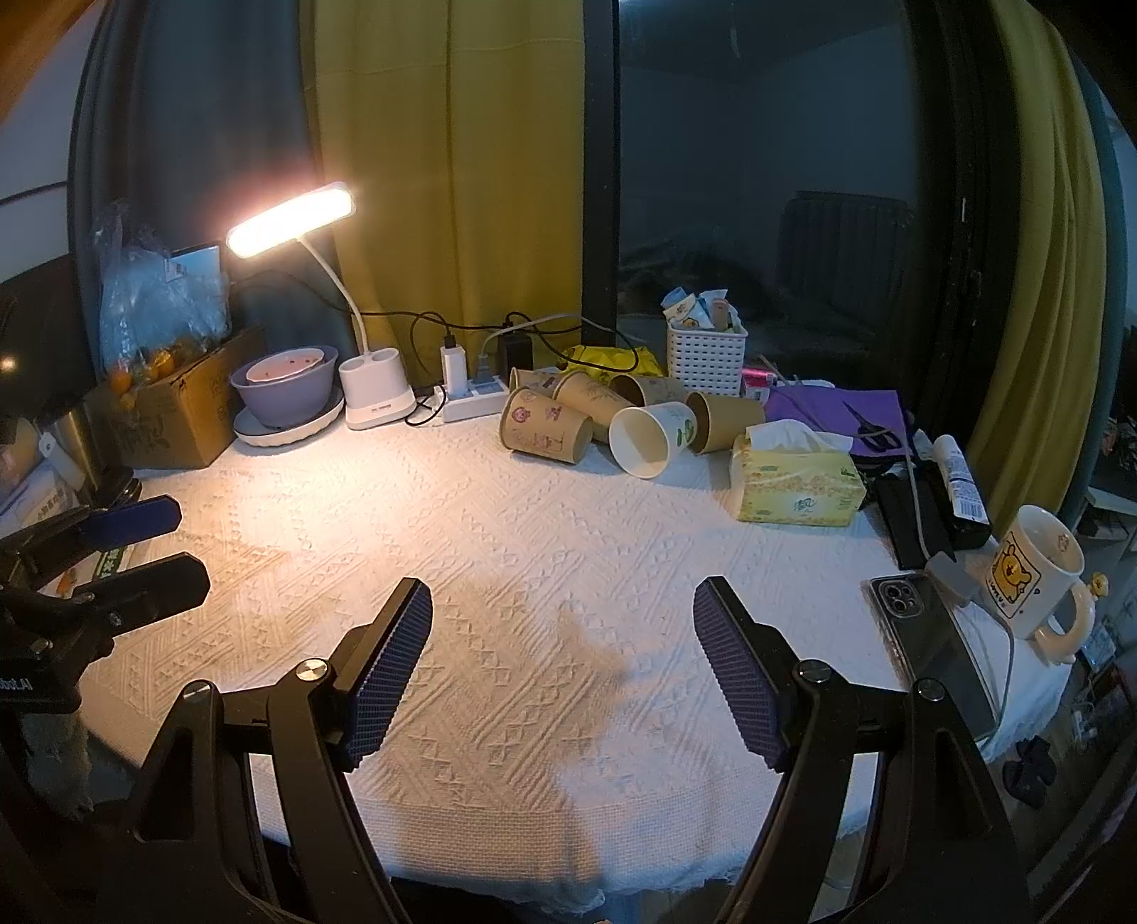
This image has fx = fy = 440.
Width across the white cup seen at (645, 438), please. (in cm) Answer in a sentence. The span of the white cup seen at (645, 438) from edge to edge is 9.0 cm.
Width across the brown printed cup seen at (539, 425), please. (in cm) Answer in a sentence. The span of the brown printed cup seen at (539, 425) from edge to edge is 5.9 cm.
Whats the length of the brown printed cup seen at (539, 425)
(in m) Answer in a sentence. Judging from the image, the brown printed cup seen at (539, 425) is about 0.094 m long.
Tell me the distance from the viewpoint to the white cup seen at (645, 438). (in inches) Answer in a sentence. The distance from the camera to the white cup seen at (645, 438) is 16.9 in.
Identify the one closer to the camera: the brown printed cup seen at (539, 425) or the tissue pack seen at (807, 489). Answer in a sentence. Of the brown printed cup seen at (539, 425) and the tissue pack seen at (807, 489), the camera is closer to the tissue pack.
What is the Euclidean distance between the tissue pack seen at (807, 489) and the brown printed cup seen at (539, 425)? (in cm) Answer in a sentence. The brown printed cup seen at (539, 425) lies at a distance from the tissue pack seen at (807, 489) of about 26.2 cm.
